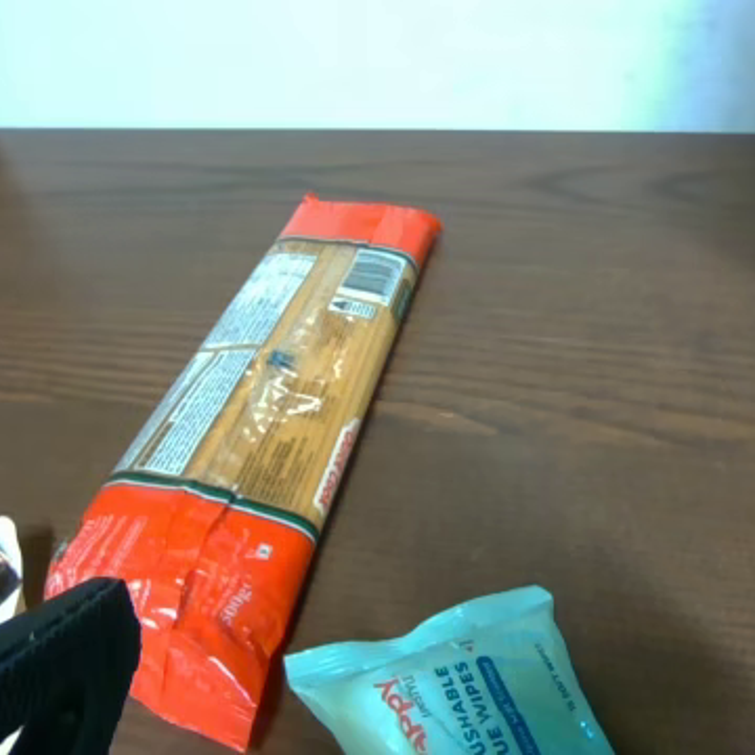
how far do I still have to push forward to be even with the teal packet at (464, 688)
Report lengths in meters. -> About 0.055 m.
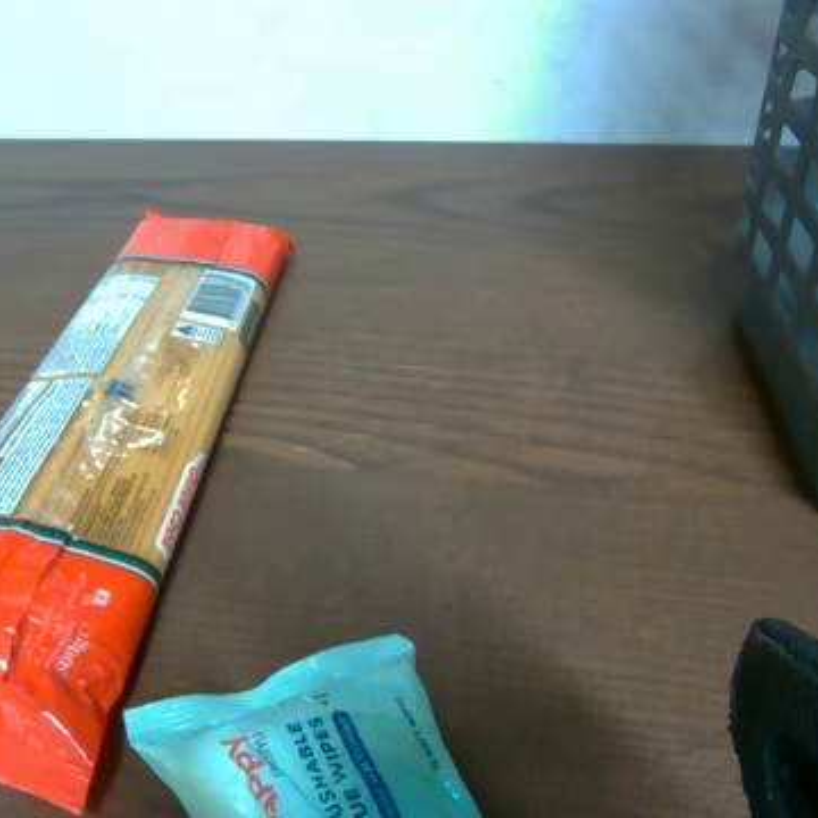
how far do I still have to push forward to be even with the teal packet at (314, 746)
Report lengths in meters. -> About 0.055 m.
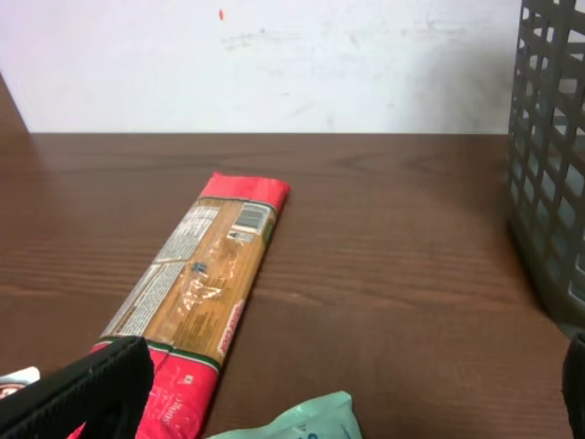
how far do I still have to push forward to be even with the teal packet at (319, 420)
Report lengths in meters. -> About 0.071 m.
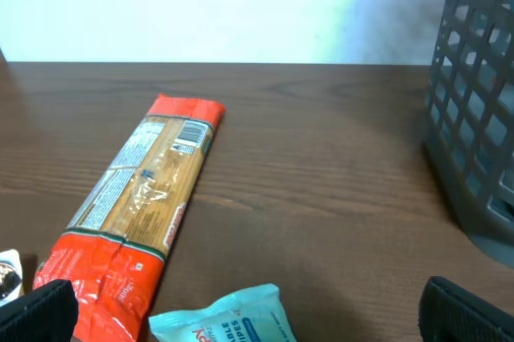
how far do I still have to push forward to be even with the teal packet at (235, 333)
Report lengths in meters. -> About 0.054 m.
